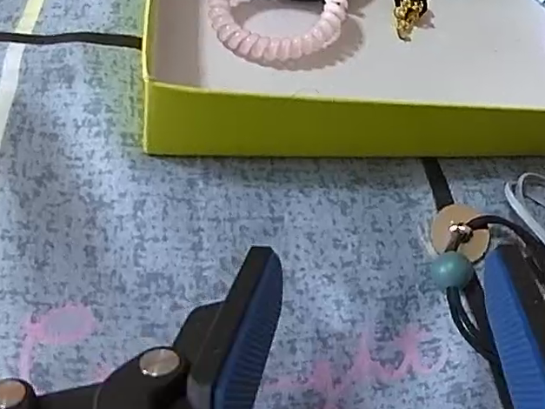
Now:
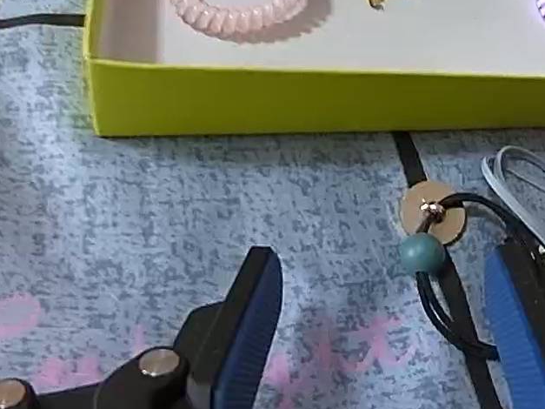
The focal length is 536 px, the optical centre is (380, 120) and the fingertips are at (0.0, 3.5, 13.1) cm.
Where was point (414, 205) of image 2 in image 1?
[444, 226]
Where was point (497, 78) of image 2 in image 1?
[515, 110]
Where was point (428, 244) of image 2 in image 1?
[458, 262]
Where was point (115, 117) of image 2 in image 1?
[166, 137]
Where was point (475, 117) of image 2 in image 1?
[496, 145]
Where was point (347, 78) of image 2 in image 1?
[381, 108]
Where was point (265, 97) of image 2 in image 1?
[312, 124]
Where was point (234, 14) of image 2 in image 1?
[275, 42]
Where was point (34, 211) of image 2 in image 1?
[84, 224]
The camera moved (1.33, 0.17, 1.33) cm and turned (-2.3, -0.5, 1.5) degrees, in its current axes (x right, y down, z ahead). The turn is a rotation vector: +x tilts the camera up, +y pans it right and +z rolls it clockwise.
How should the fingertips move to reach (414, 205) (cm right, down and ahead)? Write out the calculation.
Same point in image 1: (444, 226)
Lens distortion: small
Corrected for the turn = (444, 226) rotated by (2.3, 0.5, -1.5) degrees = (451, 202)
Shift in x = 451 − 414 = 37 px
Pixels from centre = 451 − 380 = 71 px
Depth = (focal length × move right − pixels from centre × move ahead) ÷ shift = (536 × 1.33 − 71 × 1.33) ÷ 37 = (712.88 − 94.43) ÷ 37 = 618.45 ÷ 37 = 16.7 cm
Right of the camera = (x − centre x) × depth ÷ focal length = (414 − 380) × 16.7 ÷ 536 = 1.1 cm
Down from the camera = (y − centre y) × depth ÷ focal length = (205 − 120) × 16.7 ÷ 536 = 2.6 cm
Offset = (right, down, depth) − fingertips = (1.1, 2.6, 16.7) − (0.0, 3.5, 13.1) = (1.1, -0.9, 3.6) cm
If I closed now, would that point be between the fingertips? no
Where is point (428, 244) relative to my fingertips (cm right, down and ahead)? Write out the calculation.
Same point in image 1: (458, 262)
Lens distortion: small
Corrected for the turn = (458, 262) rotated by (2.3, 0.5, -1.5) degrees = (465, 237)
Shift in x = 465 − 428 = 37 px
Pixels from centre = 465 − 380 = 85 px
Depth = (focal length × move right − pixels from centre × move ahead) ÷ shift = (536 × 1.33 − 85 × 1.33) ÷ 37 = (712.88 − 113.05) ÷ 37 = 599.83 ÷ 37 = 16.2 cm
Right of the camera = (x − centre x) × depth ÷ focal length = (428 − 380) × 16.2 ÷ 536 = 1.5 cm
Down from the camera = (y − centre y) × depth ÷ focal length = (244 − 120) × 16.2 ÷ 536 = 3.7 cm
Offset = (right, down, depth) − fingertips = (1.5, 3.7, 16.2) − (0.0, 3.5, 13.1) = (1.5, 0.2, 3.1) cm
If I closed now, would that point be between the fingertips? no
